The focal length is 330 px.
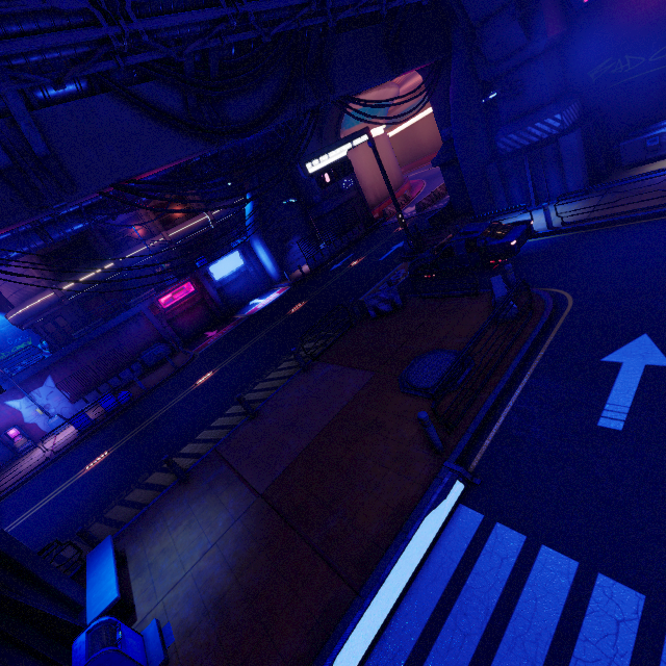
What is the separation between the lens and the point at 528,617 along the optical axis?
4488 mm

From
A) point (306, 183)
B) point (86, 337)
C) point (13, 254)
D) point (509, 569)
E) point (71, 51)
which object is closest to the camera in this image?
point (509, 569)

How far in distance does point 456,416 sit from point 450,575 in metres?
3.27

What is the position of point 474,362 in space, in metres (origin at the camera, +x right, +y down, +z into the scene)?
(3.81, 0.80, 9.00)

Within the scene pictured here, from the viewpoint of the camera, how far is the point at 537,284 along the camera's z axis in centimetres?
1121

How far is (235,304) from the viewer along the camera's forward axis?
32375mm

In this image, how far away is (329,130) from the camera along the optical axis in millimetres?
30672

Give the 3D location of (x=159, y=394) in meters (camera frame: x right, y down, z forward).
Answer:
(-10.67, 3.81, 20.52)

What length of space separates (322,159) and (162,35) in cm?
1051

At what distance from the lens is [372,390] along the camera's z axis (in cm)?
1018

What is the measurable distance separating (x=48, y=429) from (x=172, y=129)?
24.8 metres

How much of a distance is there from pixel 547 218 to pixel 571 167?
3421mm

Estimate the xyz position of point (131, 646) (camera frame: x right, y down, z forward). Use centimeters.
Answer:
(-367, 572, 607)

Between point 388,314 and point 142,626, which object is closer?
point 142,626

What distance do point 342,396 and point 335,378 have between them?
130 cm

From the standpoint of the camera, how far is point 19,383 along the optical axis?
2292cm

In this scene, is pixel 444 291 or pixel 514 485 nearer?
pixel 514 485

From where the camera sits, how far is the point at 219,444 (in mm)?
11727

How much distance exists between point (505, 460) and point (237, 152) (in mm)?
26733

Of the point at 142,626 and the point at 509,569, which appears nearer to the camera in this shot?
the point at 509,569

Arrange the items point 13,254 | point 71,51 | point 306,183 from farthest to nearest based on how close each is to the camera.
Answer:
point 306,183
point 13,254
point 71,51

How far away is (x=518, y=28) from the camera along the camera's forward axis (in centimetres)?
1348

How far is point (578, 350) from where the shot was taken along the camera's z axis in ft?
26.2
